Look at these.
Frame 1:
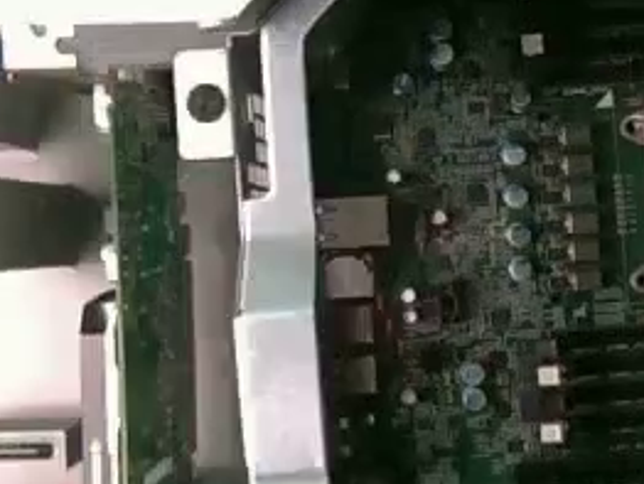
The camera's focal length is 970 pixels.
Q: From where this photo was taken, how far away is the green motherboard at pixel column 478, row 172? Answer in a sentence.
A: The depth is 34.5cm.
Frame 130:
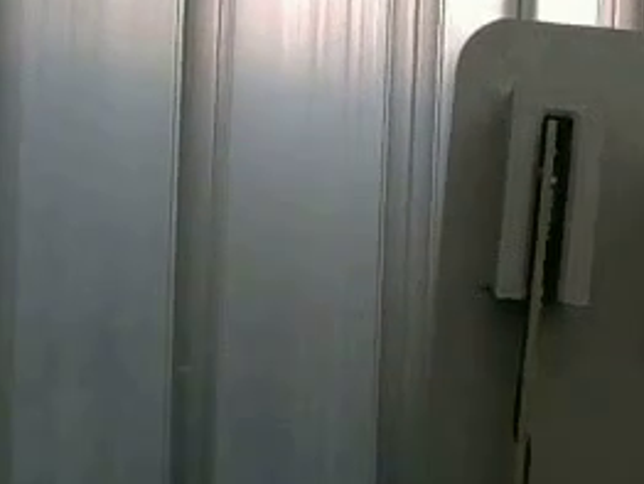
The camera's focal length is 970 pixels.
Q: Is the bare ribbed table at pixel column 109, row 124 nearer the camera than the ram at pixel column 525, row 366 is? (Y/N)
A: N.
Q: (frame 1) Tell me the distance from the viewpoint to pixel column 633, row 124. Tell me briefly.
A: About 33.7cm from the camera.
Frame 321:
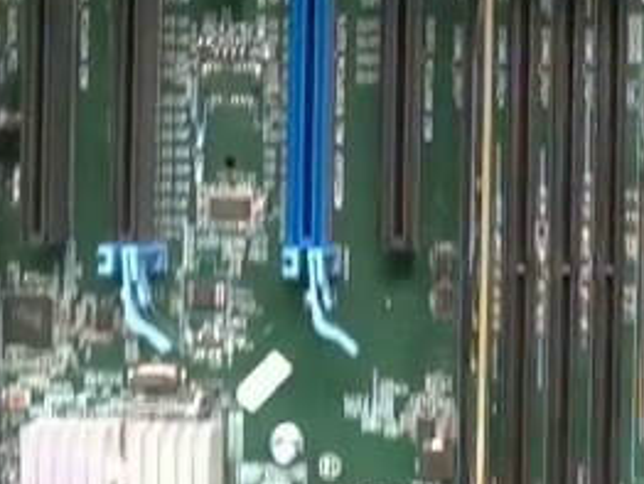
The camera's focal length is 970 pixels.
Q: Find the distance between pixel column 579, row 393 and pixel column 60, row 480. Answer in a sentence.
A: They're about 11.8cm apart.
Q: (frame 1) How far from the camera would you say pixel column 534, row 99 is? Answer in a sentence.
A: It's 34.2cm away.
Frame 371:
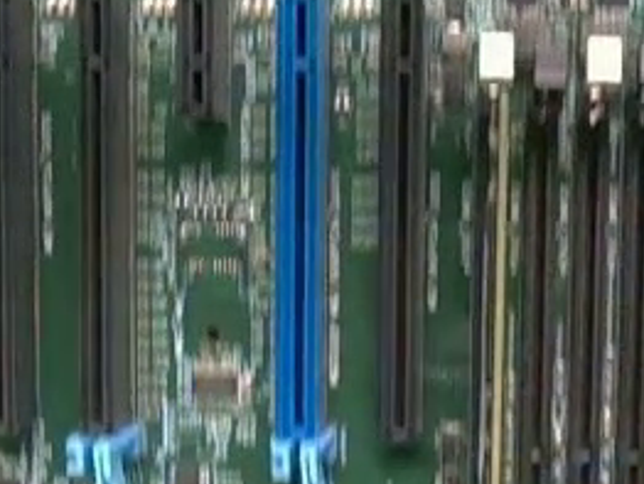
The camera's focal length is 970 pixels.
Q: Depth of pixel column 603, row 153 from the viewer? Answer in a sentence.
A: Pixel column 603, row 153 sits about 19.0cm away.
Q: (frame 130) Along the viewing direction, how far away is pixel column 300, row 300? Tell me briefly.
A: 18.4cm from the camera.
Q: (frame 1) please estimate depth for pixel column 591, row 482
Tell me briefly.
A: Maybe 34.2cm.
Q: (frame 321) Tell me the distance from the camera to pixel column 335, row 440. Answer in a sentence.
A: Pixel column 335, row 440 sits about 22.6cm away.
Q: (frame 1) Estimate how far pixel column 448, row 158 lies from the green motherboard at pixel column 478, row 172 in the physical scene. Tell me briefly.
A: About 1.2cm, straight-line.
